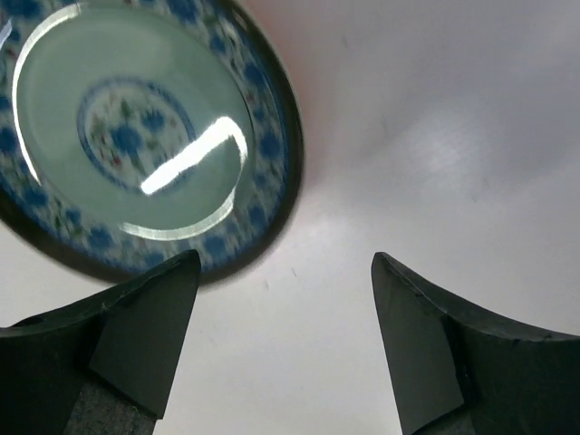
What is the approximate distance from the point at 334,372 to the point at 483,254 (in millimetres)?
132

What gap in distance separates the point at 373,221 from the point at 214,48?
114 mm

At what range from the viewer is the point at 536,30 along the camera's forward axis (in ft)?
0.47

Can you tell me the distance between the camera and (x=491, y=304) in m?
0.22

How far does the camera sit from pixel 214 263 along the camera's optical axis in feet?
0.59

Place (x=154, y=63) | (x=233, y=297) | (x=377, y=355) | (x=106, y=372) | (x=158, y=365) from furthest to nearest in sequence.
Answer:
1. (x=377, y=355)
2. (x=233, y=297)
3. (x=154, y=63)
4. (x=158, y=365)
5. (x=106, y=372)

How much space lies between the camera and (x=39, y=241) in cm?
17.4

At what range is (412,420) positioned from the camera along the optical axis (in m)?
0.10

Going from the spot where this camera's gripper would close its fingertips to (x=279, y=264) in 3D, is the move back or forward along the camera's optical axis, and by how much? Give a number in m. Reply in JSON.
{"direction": "forward", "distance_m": 0.057}

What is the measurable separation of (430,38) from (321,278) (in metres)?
0.14

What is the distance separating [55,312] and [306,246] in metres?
0.13

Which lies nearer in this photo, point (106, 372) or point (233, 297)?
point (106, 372)

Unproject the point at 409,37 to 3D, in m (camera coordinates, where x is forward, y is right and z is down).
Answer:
(0.146, 0.046, -0.074)

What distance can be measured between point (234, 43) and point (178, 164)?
60mm

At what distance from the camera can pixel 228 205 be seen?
0.553ft

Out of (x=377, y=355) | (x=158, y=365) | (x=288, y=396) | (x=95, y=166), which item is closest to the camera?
(x=158, y=365)

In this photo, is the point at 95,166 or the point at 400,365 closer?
the point at 400,365

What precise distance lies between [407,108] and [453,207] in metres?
0.06

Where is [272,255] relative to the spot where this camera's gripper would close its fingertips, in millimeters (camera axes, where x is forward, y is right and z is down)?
(54, -9, 4)

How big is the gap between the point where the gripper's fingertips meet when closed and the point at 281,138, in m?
0.05

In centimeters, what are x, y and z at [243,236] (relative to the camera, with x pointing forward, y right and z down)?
(17.2, -2.6, 1.1)

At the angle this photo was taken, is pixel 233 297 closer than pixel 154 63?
No

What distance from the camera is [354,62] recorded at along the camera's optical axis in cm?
15.2

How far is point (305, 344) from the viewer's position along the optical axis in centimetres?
23.9

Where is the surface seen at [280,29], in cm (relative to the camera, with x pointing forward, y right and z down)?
(14.6, -0.7, -7.7)

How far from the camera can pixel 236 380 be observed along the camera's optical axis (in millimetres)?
260

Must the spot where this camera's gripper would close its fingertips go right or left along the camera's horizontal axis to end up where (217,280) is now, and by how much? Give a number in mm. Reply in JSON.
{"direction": "left", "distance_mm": 35}
